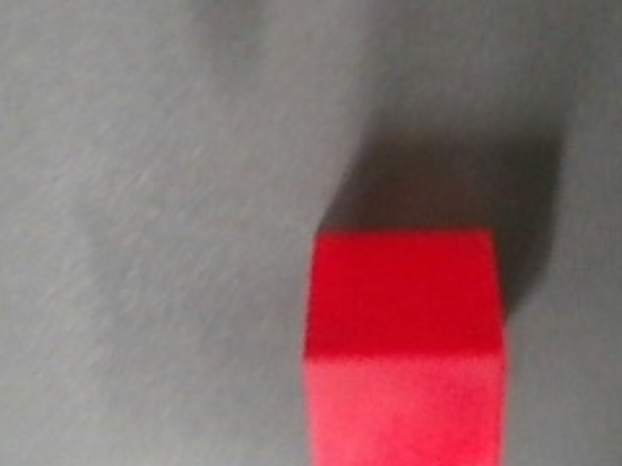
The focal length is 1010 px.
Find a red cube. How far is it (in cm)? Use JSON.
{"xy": [402, 355], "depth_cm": 16.6}
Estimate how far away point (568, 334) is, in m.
0.218
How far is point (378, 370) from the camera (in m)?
0.167
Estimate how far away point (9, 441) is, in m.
0.237
